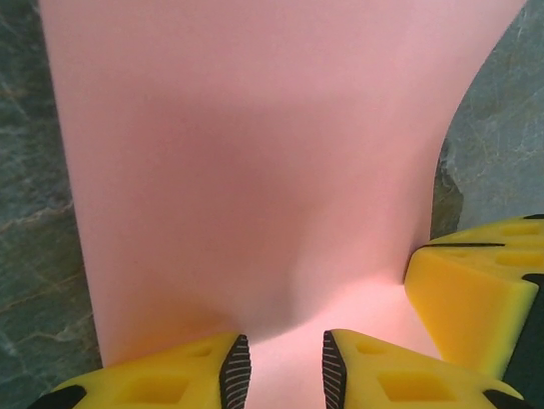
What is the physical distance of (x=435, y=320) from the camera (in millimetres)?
105

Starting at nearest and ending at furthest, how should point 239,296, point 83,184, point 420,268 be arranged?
point 83,184 < point 239,296 < point 420,268

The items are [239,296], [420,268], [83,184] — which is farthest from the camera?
[420,268]

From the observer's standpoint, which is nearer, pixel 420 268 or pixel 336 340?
pixel 336 340

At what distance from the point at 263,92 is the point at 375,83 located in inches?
1.12

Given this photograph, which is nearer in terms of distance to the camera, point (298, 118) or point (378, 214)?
point (298, 118)

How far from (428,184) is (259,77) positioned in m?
0.063

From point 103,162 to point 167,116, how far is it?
0.042 feet

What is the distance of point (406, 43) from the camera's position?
87 mm

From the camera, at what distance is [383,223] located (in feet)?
0.341

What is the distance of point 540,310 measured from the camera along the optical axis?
0.262ft

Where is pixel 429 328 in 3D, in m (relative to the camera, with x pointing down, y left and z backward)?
(0.034, -0.043, -0.107)

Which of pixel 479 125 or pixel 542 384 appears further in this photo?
pixel 479 125

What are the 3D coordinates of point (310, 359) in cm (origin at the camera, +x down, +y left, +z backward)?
(4.2, -1.1, -10.7)

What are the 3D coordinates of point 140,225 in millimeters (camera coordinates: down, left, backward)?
(4, 23, -69)

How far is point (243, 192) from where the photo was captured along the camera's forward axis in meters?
0.078

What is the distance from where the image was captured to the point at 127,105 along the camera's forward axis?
0.062 m

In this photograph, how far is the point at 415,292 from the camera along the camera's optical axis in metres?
0.113

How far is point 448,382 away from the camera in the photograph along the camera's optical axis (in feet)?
0.214

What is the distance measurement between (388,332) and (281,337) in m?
0.043

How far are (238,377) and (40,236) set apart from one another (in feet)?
0.158

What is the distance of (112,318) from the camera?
7.2 centimetres
